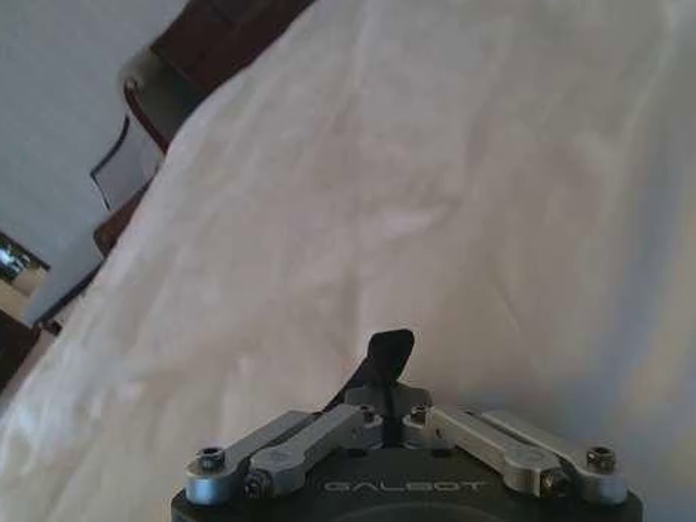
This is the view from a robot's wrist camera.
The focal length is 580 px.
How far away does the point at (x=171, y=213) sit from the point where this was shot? Around 85.8 cm
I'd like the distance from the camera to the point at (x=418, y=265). Around 33.1 cm
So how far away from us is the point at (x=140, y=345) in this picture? Around 56.8 cm
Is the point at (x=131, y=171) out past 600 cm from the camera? No
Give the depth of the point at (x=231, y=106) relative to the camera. Around 118.6 cm
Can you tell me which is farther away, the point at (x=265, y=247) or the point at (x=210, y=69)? The point at (x=210, y=69)
